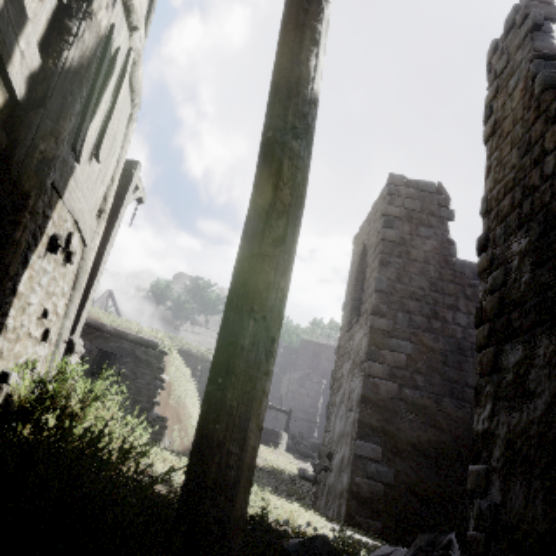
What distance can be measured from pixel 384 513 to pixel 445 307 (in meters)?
5.80

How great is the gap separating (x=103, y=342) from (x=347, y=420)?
8244 millimetres

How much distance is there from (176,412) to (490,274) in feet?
42.7

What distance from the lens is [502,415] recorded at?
28.3 feet

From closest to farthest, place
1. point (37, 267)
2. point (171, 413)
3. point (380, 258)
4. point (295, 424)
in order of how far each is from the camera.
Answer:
point (37, 267) < point (380, 258) < point (171, 413) < point (295, 424)

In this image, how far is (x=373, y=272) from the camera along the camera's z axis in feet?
60.3

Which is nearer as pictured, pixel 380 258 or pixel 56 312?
pixel 56 312

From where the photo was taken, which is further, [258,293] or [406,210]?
[406,210]

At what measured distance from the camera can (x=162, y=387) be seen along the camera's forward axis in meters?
18.6

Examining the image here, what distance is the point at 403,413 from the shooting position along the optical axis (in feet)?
54.6

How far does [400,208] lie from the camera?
724 inches

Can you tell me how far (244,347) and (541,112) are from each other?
7257 mm

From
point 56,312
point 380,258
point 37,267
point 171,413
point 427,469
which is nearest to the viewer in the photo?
point 37,267

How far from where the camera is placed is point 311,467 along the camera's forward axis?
87.3 ft

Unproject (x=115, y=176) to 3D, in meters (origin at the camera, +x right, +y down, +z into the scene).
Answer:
(-2.67, -1.66, 8.87)

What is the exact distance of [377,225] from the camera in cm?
1942

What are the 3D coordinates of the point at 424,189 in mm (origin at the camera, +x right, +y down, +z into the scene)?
(4806, -3010, 18640)

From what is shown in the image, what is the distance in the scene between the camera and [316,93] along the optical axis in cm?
446

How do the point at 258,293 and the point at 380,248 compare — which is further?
the point at 380,248

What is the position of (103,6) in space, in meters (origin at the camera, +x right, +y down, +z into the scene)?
(-1.47, -2.28, 4.28)

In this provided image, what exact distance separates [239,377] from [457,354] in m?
14.5

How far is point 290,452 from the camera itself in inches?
1265

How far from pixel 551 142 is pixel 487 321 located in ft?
10.1
